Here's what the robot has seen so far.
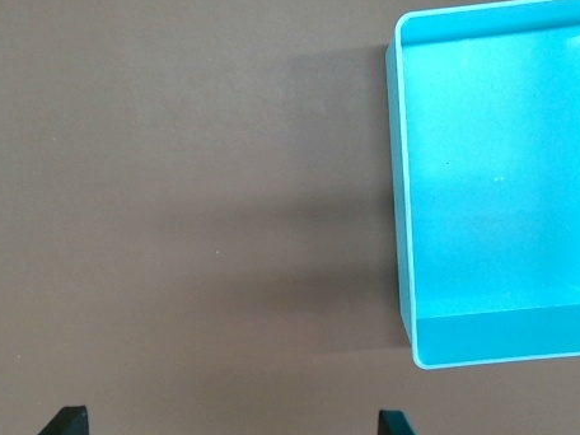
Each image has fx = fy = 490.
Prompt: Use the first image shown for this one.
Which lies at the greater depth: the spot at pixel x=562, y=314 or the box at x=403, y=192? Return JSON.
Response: {"value": "spot at pixel x=562, y=314"}

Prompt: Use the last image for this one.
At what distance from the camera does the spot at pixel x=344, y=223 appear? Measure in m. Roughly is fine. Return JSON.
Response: {"value_m": 0.54}

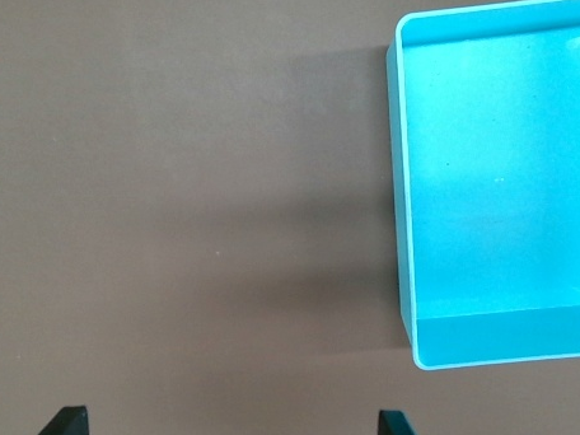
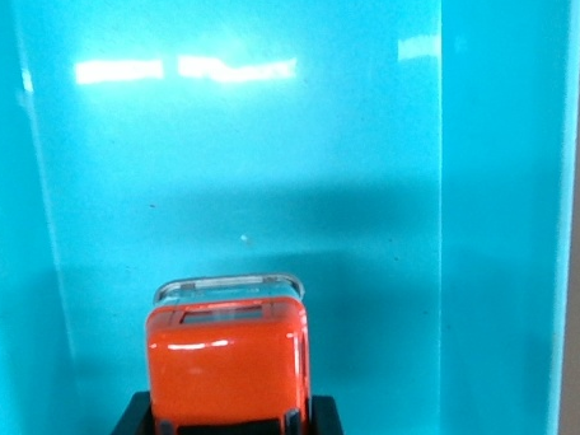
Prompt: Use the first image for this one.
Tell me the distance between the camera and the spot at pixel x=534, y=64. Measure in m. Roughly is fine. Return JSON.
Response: {"value_m": 0.52}

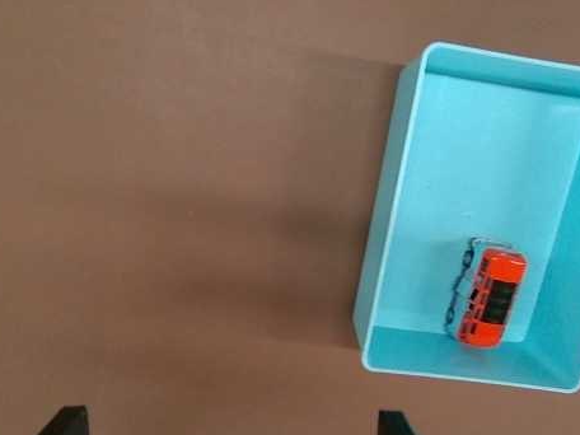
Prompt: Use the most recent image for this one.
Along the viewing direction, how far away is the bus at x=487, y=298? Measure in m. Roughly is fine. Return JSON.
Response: {"value_m": 0.54}

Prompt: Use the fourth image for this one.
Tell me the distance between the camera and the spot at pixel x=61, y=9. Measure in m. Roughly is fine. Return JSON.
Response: {"value_m": 0.51}

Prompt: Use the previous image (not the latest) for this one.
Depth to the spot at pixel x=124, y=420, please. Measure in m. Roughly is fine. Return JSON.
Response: {"value_m": 0.13}

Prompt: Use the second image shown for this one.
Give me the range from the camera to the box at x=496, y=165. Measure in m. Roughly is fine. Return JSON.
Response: {"value_m": 0.54}

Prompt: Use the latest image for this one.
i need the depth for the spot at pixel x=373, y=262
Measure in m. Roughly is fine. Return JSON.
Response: {"value_m": 0.53}

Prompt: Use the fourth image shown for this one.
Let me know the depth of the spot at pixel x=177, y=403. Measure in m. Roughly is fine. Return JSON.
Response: {"value_m": 0.59}

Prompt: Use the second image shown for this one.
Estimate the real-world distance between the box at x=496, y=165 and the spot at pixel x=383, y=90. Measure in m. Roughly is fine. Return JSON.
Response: {"value_m": 0.15}

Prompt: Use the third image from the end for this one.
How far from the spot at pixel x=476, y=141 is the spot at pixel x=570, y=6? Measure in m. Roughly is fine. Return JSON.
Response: {"value_m": 0.14}

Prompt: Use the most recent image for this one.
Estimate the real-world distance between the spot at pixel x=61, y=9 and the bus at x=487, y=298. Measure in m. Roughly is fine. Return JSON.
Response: {"value_m": 0.55}

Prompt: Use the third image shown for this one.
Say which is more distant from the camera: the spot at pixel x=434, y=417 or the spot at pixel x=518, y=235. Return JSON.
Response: {"value": "spot at pixel x=434, y=417"}

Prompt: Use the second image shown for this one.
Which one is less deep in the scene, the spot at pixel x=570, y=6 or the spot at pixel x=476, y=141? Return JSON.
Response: {"value": "spot at pixel x=570, y=6"}

